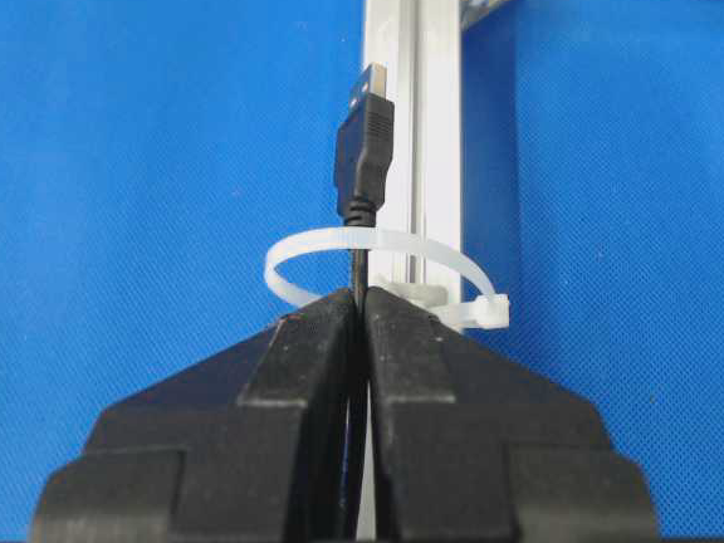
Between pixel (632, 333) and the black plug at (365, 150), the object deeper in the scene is pixel (632, 333).
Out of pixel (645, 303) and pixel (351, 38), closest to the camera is pixel (645, 303).
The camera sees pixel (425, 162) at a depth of 22.9 cm.
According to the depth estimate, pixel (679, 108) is 26.2 cm from the camera.
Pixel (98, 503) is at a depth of 6.7 cm.
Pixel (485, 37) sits 27.4 cm from the camera.
